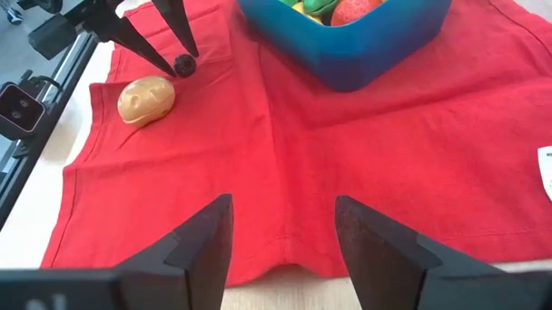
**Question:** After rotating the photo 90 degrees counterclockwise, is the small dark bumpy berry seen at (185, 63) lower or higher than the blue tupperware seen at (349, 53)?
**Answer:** lower

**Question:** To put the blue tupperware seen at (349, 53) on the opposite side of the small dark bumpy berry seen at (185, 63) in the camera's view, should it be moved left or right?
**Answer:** left

